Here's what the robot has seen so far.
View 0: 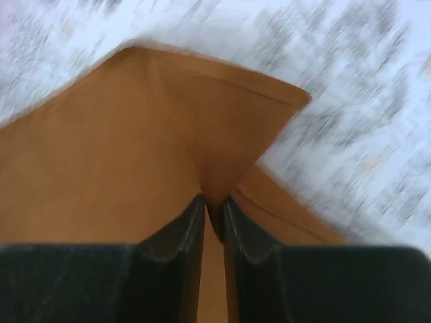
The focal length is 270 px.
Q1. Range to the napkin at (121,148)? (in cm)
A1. Roughly 19.2cm

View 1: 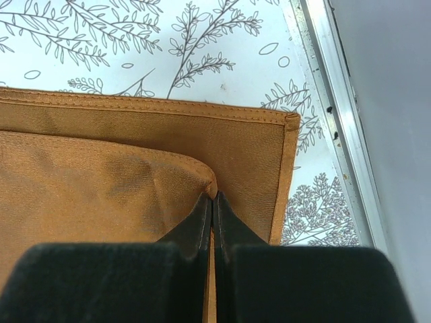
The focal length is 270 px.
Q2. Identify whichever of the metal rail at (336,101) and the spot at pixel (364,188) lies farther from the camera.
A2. The spot at pixel (364,188)

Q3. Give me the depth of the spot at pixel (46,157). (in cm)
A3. Roughly 14.4cm

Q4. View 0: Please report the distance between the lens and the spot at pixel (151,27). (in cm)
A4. Roughly 17.3cm

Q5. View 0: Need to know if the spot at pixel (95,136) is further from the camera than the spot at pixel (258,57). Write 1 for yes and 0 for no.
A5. 1

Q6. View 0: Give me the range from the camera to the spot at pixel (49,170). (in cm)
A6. Roughly 20.7cm

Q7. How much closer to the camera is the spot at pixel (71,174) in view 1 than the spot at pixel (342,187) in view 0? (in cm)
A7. 2.6cm

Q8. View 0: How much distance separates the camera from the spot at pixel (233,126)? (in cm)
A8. Roughly 17.0cm

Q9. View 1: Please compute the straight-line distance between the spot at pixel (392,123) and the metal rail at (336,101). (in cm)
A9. Roughly 3.4cm

